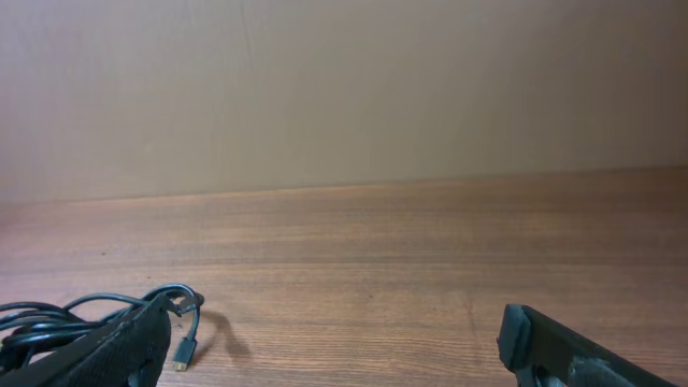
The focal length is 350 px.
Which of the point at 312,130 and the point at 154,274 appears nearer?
the point at 154,274

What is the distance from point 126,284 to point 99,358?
442 mm

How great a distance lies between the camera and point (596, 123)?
553 millimetres

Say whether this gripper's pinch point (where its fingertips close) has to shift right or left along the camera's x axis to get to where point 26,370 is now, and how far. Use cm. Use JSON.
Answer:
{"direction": "left", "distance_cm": 5.3}

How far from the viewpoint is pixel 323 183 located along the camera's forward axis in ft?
2.139

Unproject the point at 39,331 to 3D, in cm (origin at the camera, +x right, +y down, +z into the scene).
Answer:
(-25.3, 11.7, 29.0)

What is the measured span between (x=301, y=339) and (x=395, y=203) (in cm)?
28.6

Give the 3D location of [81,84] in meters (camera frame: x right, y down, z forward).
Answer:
(-0.463, -0.194, 0.617)

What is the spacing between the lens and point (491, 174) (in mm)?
610

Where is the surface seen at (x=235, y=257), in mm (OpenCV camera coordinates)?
(-140, 87, 467)

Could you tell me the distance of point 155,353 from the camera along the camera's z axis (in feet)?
0.287

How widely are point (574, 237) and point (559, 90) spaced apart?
0.811 feet

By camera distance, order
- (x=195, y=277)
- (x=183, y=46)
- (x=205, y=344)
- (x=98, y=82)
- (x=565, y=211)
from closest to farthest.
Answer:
(x=205, y=344) → (x=195, y=277) → (x=565, y=211) → (x=183, y=46) → (x=98, y=82)

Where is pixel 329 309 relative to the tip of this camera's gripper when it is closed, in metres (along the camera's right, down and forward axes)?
(-0.011, 0.086, 0.267)

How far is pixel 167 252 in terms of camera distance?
50.1cm

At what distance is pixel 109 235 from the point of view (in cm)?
56.4

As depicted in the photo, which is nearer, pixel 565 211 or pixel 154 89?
pixel 565 211

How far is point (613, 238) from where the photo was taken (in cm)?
41.5

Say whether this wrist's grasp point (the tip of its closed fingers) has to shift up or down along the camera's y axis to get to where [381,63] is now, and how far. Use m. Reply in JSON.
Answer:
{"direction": "up", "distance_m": 0.238}

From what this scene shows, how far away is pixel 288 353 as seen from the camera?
316mm

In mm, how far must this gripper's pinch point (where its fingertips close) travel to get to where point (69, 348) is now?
59

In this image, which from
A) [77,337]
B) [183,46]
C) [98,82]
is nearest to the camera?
[77,337]

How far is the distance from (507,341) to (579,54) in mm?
576

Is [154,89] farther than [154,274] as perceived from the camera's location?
Yes

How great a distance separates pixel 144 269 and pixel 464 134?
1.730ft

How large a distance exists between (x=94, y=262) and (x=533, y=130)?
27.76 inches

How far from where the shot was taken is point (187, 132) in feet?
2.086
